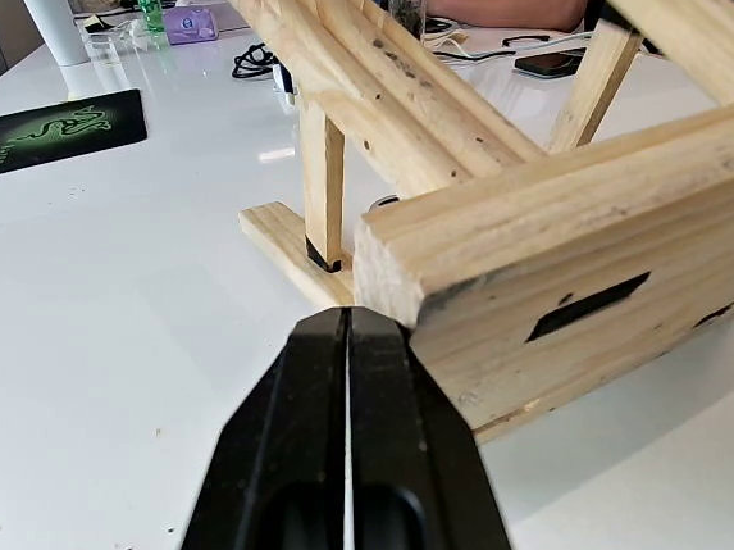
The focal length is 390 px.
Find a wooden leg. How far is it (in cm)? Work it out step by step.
Position in the image: (614, 45)
Edges: (574, 84), (611, 99)
Apparent size = √((611 - 574)² + (99 - 84)²) = 40 px
Physical size ≈ 2.1 cm
Depth = focal length × physical size / apparent size = 390 × 2.1 / 40 = 20.5 cm
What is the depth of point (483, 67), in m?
0.626
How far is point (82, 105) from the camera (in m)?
0.642
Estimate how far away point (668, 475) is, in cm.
16.7
